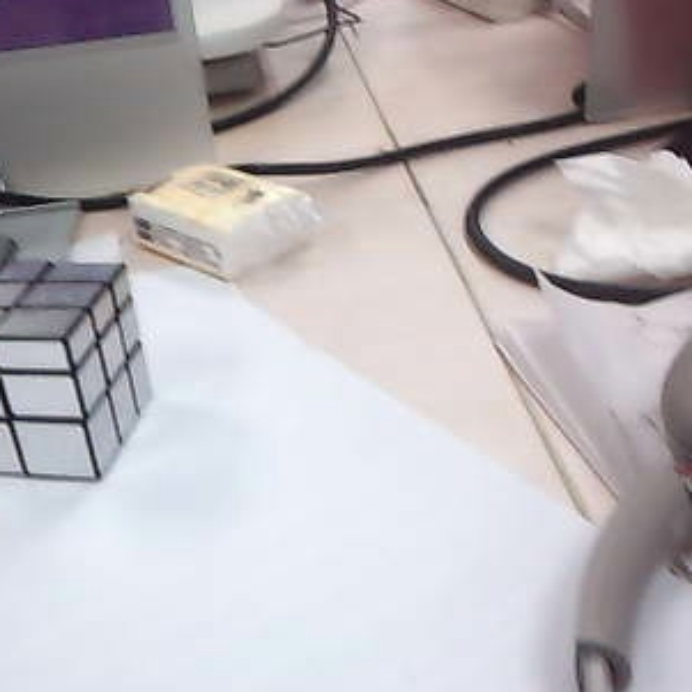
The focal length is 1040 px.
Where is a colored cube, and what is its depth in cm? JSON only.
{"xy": [35, 364], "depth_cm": 34.7}
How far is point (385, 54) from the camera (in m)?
0.748
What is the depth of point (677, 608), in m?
0.282
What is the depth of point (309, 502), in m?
0.344
